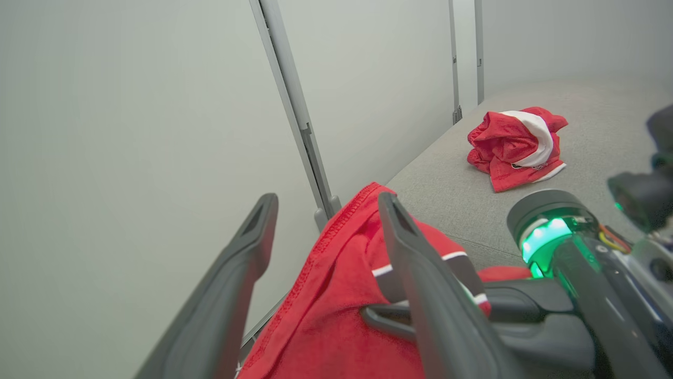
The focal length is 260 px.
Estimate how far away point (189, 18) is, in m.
0.484
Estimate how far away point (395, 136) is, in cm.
108.7
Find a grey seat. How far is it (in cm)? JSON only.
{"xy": [449, 198], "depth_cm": 49.3}
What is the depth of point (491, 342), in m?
0.048
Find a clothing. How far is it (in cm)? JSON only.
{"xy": [515, 141], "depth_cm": 45.3}
